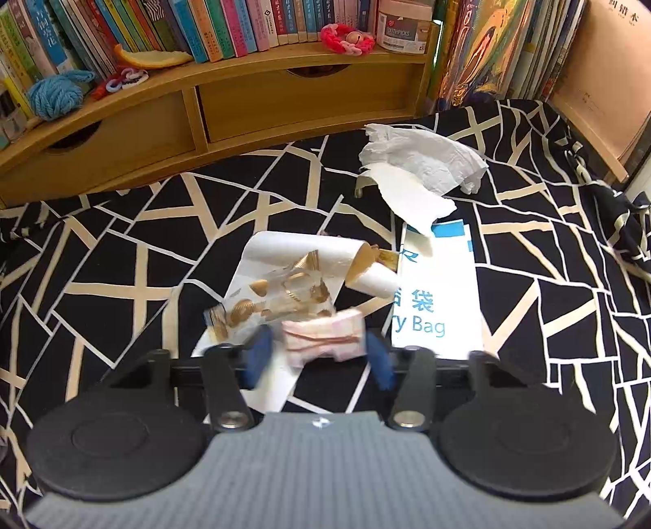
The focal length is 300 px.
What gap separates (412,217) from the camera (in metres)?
0.20

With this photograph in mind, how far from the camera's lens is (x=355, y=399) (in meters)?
0.15

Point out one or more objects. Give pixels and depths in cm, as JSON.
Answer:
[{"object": "patterned cloth", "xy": [122, 265], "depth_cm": 18.7}, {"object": "folded pink wrapper", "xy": [324, 336], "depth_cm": 14.4}, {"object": "crumpled tissue", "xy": [423, 159], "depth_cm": 22.8}]

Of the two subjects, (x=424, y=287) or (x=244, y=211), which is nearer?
(x=424, y=287)

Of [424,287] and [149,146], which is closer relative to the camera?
[424,287]

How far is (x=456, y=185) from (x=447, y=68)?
14.2cm

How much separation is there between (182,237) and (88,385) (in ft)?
0.41

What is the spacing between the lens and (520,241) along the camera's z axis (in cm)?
21.3

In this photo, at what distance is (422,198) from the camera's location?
8.50 inches

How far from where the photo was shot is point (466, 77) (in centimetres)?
25.4

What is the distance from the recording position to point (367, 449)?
0.160ft

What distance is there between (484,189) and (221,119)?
24.8 centimetres

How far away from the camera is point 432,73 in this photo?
262 millimetres

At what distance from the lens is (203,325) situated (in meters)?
0.17

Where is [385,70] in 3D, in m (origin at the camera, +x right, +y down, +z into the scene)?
(0.062, -0.189, 0.253)

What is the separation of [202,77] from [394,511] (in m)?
0.27

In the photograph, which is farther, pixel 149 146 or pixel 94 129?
pixel 149 146

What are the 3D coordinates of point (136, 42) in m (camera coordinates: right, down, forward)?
(-0.174, -0.204, 0.186)
